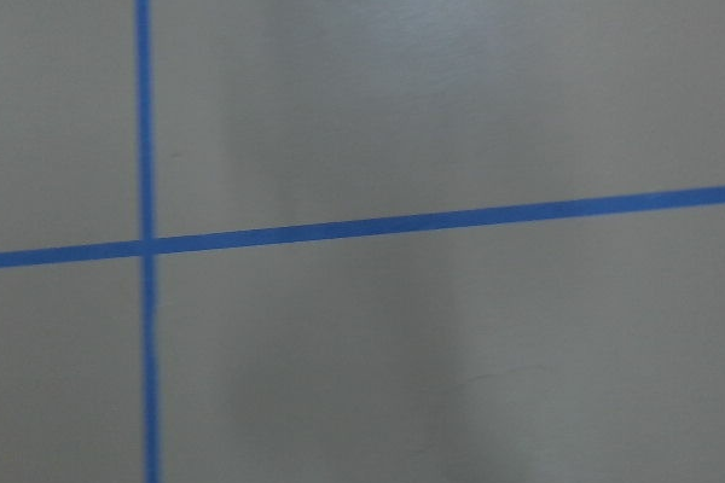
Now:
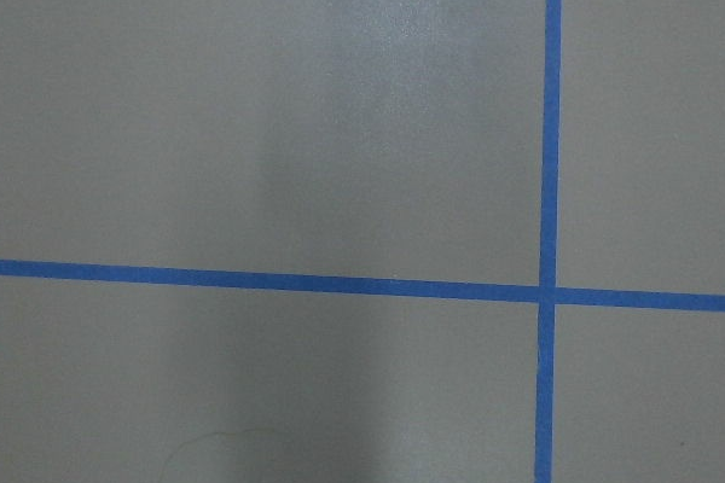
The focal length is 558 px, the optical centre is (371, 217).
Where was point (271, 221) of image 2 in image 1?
[497, 154]
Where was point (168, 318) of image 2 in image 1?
[405, 267]
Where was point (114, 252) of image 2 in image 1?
[338, 209]
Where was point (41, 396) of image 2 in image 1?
[289, 362]
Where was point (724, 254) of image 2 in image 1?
out of view
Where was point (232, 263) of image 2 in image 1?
[463, 203]
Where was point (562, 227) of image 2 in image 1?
out of view
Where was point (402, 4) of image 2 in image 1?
out of view
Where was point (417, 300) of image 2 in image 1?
[667, 215]
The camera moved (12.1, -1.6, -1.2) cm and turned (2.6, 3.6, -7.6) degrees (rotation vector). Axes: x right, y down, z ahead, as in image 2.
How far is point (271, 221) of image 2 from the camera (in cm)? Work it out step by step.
In image 1: (497, 154)
Lens distortion: small
Corrected for the turn = (497, 154) rotated by (-2.6, -3.6, 7.6) degrees = (466, 195)
Shift in x = 466 − 271 = 195 px
Pixels from centre = 466 − 371 = 95 px
Depth = (focal length × move right − pixels from centre × move ahead) / shift = (558 × 12.1 − 95 × (-1.2)) / 195 = (6751.8 − (-114)) / 195 = 6865.8 / 195 = 35.2 cm
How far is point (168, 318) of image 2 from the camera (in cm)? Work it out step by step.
In image 1: (405, 267)
Lens distortion: small
Corrected for the turn = (405, 267) rotated by (-2.6, -3.6, 7.6) degrees = (361, 294)
Shift in x = 361 − 168 = 193 px
Pixels from centre = 361 − 371 = -10 px
Depth = (focal length × move right − pixels from centre × move ahead) / shift = (558 × 12.1 − (-10) × (-1.2)) / 193 = (6751.8 − 12) / 193 = 6739.8 / 193 = 34.9 cm
